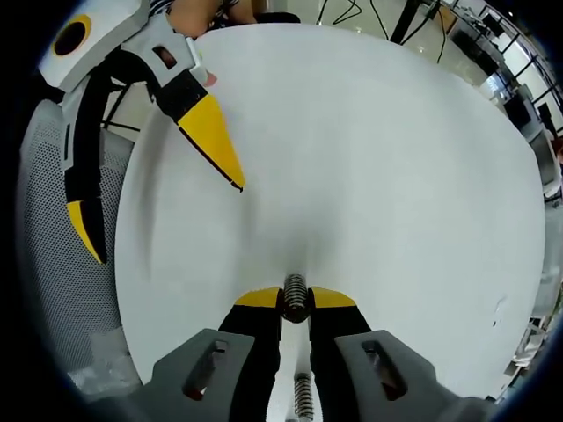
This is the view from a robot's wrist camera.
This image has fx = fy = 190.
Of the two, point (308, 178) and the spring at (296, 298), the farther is point (308, 178).
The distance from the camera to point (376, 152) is 154 millimeters.
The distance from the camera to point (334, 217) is 145 millimeters.
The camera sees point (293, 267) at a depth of 139 millimeters.
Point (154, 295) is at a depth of 134 millimeters.
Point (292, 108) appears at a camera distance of 162 millimeters.
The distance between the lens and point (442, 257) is 136 millimeters.
